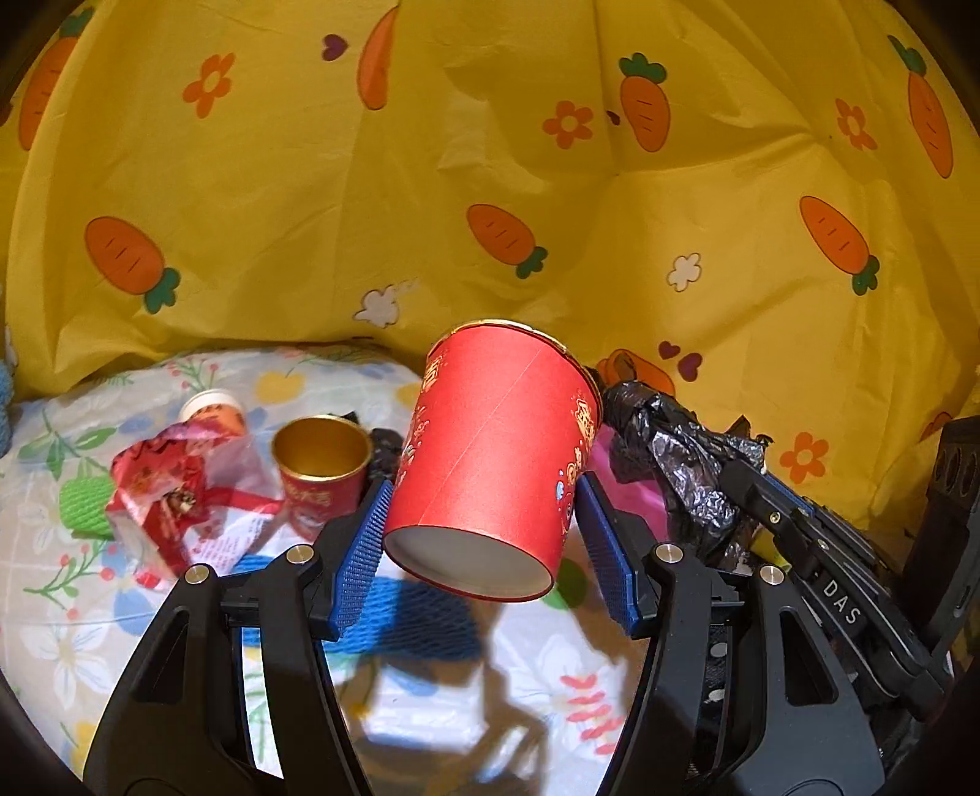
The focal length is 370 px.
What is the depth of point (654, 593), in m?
0.067
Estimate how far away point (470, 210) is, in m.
0.533
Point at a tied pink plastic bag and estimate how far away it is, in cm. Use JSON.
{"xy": [195, 496], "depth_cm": 18.9}
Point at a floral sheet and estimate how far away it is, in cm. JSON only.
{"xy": [515, 700], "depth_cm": 18.1}
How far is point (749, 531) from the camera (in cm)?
13.9
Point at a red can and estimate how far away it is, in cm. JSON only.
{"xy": [505, 421], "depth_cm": 10.9}
